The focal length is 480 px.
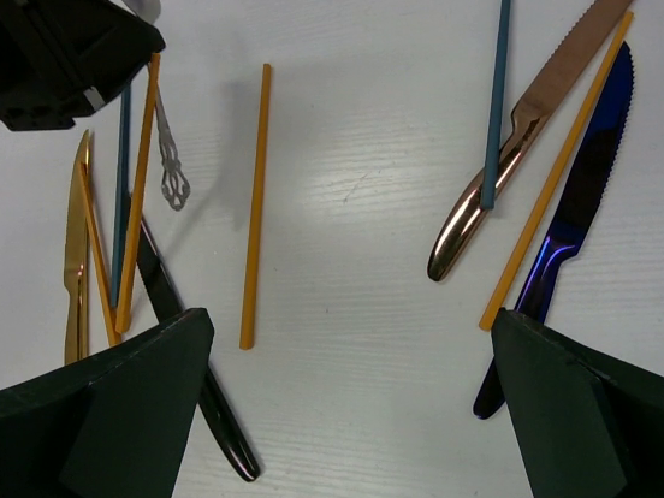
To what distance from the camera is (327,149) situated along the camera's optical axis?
297mm

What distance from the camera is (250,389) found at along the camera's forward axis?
0.30 m

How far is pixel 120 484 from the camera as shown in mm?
95

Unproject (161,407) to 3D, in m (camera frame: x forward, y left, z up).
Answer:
(0.113, 0.041, -0.038)

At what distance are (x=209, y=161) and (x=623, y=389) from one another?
0.29 meters

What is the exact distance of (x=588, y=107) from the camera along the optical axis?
0.25 metres

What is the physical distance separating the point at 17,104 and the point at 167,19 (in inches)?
6.73

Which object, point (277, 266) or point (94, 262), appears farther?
point (94, 262)

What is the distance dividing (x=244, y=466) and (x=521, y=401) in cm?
21.9

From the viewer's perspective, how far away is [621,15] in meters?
0.25

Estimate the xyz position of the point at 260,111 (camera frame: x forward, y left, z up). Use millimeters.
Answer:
(314, 47, 91)

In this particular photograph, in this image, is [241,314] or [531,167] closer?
[531,167]

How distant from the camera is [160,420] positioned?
11.3 centimetres

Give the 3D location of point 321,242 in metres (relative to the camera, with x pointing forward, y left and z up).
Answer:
(0.293, 0.006, 0.004)

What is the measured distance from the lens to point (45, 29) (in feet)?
0.65

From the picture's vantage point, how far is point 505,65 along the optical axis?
26.1 cm

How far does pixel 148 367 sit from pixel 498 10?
26.9 cm

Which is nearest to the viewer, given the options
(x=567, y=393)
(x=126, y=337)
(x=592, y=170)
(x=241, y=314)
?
(x=567, y=393)

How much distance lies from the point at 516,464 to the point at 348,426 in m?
0.09

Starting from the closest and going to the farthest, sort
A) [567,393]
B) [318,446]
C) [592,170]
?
[567,393] < [592,170] < [318,446]

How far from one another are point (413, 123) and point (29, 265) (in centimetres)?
31.0

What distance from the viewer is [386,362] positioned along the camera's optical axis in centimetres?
27.2

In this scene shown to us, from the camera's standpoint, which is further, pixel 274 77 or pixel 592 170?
pixel 274 77
